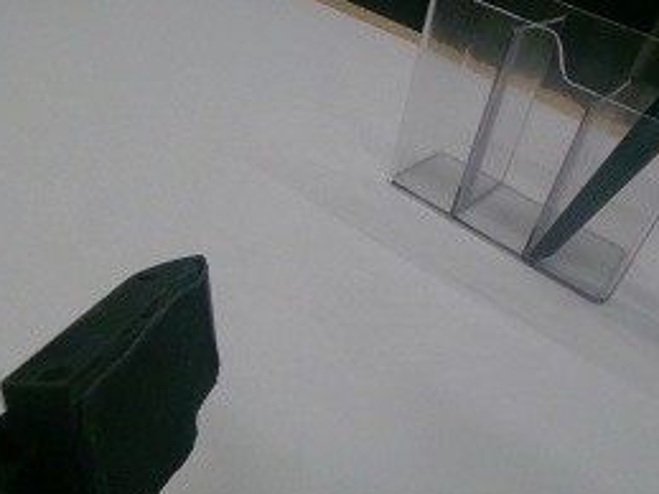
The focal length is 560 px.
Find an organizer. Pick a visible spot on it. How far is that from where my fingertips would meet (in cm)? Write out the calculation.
Where the fingertips would meet: at (447, 276), depth ≈ 11.2 cm
Organizer: at (538, 77), depth ≈ 22.4 cm
Forward = object depth - fingertip depth = 22.4 - 11.2 = 11.2 cm
Right of the fingertips ≈ 4.6 cm
Down from the fingertips ≈ -7.4 cm
Total distance = √(forward² + right² + down²) = √(11.2² + 4.6² + (-7.4)²) = 14.2 cm
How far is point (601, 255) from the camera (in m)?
0.24
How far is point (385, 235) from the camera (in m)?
0.26
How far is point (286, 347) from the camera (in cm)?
19.4
